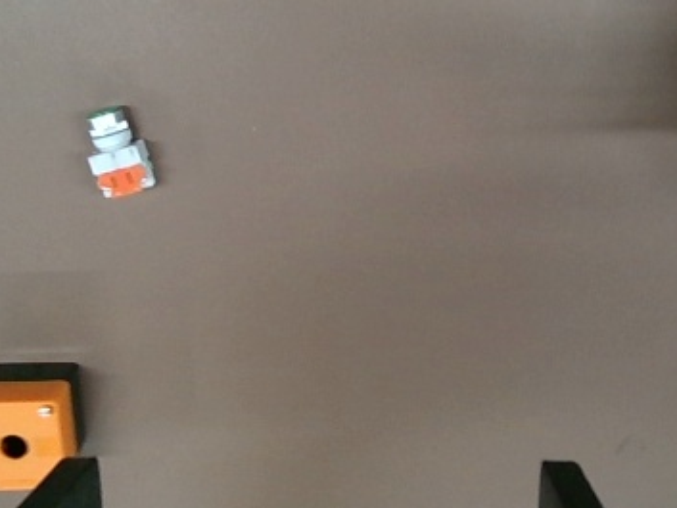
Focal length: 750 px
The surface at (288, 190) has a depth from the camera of 59.0 centimetres.
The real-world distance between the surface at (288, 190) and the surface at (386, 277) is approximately 10.9 centimetres.
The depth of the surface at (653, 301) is 64.4 centimetres.
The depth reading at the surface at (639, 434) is 68.9 centimetres.
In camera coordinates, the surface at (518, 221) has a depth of 61.1 centimetres.
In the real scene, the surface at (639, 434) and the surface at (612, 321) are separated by 12.3 centimetres, point to point.
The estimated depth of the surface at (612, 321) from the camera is 64.8 centimetres.
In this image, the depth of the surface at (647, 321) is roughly 65.0 centimetres.
